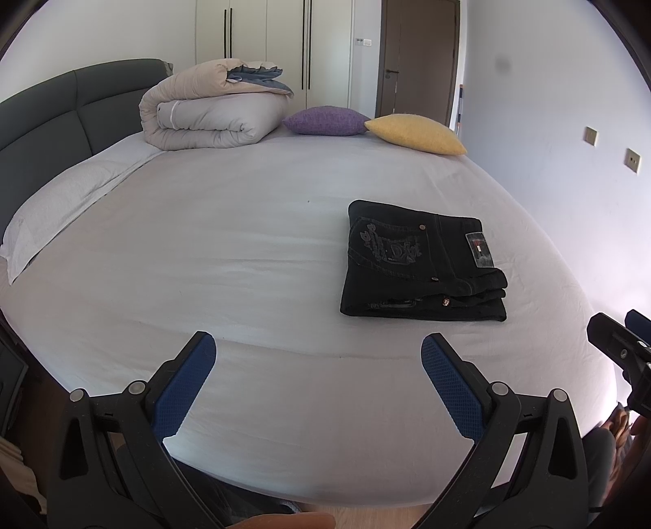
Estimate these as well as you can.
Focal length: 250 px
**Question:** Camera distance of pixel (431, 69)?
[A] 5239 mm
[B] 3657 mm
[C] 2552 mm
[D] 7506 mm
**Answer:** [C]

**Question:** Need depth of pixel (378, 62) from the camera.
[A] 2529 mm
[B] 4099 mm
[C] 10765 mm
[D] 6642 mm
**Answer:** [A]

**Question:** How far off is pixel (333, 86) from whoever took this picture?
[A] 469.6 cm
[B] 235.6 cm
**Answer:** [B]

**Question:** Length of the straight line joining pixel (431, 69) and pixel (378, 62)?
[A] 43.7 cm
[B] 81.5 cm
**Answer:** [B]

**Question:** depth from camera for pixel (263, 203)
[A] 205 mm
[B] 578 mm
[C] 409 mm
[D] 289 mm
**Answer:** [B]

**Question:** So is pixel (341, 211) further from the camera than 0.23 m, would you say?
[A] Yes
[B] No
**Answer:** [A]

